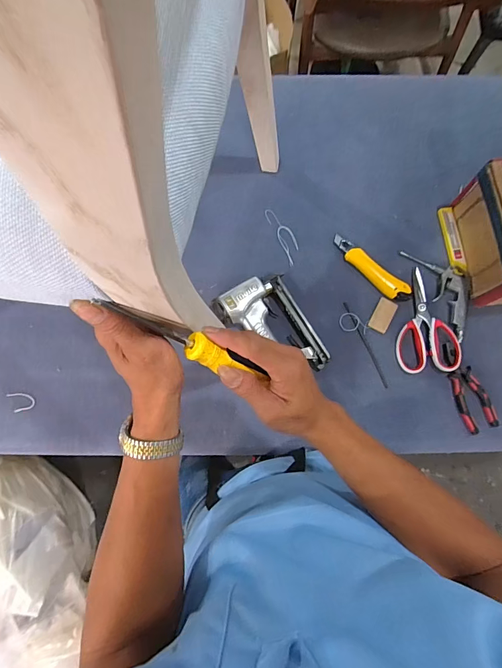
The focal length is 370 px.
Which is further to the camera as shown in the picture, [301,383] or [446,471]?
[446,471]

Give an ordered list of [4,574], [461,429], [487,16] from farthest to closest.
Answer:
[487,16], [4,574], [461,429]

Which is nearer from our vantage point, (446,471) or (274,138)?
(274,138)

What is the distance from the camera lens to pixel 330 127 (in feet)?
2.59

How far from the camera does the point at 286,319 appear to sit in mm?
671

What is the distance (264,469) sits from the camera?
1.846 feet

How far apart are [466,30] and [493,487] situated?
5.327 ft

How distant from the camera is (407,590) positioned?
249mm

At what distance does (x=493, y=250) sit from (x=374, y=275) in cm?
19.1

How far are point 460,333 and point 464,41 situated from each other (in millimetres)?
1316

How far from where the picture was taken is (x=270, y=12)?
1.36 m

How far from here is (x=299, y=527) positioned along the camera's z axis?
355 mm

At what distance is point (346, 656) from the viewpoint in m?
0.22

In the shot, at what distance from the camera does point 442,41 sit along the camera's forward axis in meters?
1.34

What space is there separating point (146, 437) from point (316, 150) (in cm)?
68.9

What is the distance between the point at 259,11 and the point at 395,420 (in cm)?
62.8

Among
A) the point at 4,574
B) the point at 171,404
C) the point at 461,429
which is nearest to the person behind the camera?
the point at 171,404

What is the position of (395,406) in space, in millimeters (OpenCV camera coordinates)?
(253, 127, 651)

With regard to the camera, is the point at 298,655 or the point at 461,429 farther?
the point at 461,429

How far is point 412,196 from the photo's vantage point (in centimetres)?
74.6

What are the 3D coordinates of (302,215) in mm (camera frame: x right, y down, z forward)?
(102, -231, 728)

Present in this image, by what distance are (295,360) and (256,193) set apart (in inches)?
19.49

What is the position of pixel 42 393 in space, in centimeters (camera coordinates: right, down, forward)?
(-36.6, 10.4, 65.3)
